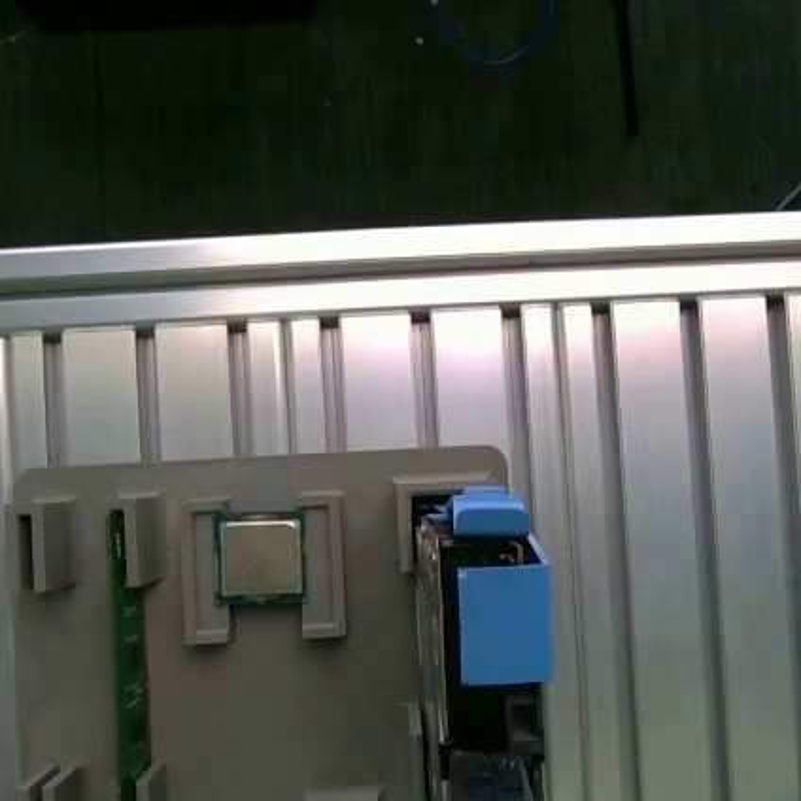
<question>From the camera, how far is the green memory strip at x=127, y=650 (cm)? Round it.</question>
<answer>29 cm.</answer>
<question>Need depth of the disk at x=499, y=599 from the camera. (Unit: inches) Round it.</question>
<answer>6 in.</answer>
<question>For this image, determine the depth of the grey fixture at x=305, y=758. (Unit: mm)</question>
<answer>309 mm.</answer>
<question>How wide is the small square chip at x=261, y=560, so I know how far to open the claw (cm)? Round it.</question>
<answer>3 cm.</answer>
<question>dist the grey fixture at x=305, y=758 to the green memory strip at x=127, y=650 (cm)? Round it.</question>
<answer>8 cm.</answer>
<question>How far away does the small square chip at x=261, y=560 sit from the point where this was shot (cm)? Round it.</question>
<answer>30 cm.</answer>
